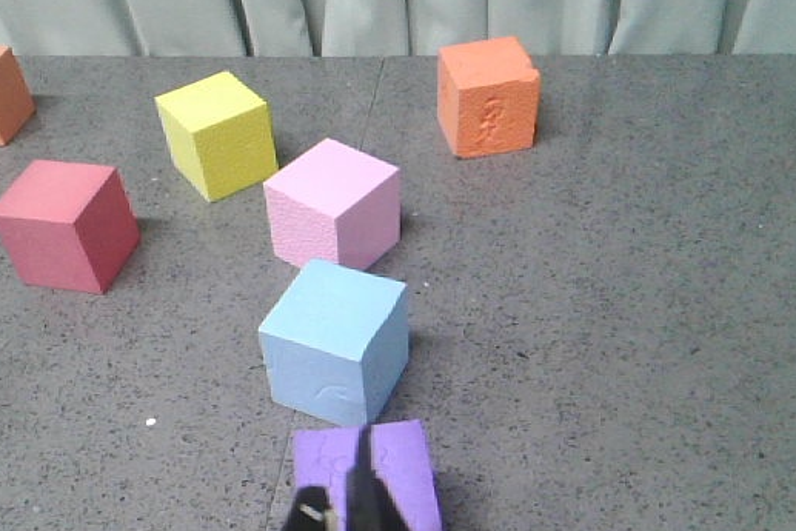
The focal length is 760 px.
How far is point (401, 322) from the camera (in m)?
0.40
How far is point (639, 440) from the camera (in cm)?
38.8
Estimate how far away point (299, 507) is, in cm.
10.2
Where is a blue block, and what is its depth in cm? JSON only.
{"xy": [336, 331], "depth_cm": 37.8}
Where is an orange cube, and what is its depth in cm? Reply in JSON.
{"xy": [485, 77], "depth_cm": 53.6}
